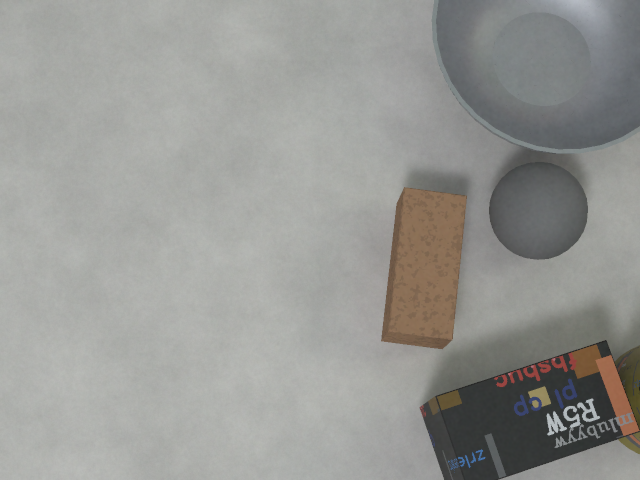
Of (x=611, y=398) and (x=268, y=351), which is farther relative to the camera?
(x=268, y=351)

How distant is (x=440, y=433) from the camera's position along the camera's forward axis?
845mm

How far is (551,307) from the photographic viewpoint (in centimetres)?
91.8

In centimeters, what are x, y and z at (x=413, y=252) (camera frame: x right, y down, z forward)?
(6.2, 0.8, 87.2)

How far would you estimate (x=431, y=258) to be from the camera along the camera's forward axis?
872mm

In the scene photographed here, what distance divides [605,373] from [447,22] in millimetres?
270

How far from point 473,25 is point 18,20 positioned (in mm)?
326

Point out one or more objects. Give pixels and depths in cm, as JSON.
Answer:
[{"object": "box", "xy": [424, 268], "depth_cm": 87.0}]

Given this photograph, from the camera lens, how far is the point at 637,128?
88.5cm

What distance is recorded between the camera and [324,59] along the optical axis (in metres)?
0.948

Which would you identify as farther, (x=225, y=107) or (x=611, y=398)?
(x=225, y=107)

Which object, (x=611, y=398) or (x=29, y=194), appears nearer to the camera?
(x=611, y=398)

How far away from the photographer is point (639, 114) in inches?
35.77

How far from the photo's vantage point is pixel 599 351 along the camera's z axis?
83.4 centimetres

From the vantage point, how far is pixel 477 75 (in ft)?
3.093

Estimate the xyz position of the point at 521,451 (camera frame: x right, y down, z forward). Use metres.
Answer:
(0.125, 0.131, 0.818)

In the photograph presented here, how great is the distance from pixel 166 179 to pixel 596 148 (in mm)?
296

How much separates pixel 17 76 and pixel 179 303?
0.657 feet
